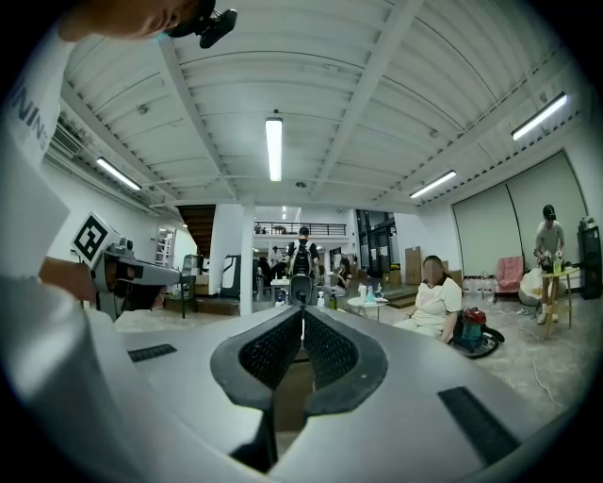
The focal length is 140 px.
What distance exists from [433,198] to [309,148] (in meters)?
4.11

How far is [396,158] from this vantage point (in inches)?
82.91

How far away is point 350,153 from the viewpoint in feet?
6.90

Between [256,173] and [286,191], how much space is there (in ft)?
3.15

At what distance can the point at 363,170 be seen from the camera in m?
2.53

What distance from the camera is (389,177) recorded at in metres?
2.70

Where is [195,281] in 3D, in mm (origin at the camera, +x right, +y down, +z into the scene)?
(-2451, 1002, 2715)

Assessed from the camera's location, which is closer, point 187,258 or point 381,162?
point 381,162

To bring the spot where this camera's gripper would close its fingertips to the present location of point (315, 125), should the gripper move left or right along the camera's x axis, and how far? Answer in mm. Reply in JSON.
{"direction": "right", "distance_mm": 161}

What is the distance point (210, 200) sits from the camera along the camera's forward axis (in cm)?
313.1

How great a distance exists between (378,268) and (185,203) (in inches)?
271.56

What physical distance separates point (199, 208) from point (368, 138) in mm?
4457

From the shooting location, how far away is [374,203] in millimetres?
3740

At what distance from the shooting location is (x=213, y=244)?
3.13m

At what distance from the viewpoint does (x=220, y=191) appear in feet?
10.28

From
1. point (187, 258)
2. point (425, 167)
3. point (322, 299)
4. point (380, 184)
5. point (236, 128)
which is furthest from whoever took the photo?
point (187, 258)

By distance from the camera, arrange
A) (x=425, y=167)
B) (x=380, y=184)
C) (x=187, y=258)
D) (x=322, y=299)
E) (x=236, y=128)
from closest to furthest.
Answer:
1. (x=322, y=299)
2. (x=236, y=128)
3. (x=425, y=167)
4. (x=380, y=184)
5. (x=187, y=258)

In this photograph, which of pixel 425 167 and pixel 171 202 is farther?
pixel 171 202

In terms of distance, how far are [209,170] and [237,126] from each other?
1259mm

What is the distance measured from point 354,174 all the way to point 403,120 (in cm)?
143.0

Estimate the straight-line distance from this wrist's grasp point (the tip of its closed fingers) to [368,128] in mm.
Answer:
2317

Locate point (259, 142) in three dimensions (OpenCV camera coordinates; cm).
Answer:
(-65.9, -142.0, 186.8)

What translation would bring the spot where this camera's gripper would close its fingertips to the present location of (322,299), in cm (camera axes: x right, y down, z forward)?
(15.0, 40.9, 90.2)

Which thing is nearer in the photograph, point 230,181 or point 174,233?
point 230,181

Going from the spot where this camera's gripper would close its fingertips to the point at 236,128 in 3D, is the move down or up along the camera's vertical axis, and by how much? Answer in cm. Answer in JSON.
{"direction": "up", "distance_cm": 152.5}

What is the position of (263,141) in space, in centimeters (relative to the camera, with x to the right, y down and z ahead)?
(-59.7, -141.9, 185.2)

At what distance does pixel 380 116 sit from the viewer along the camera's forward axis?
1.35m
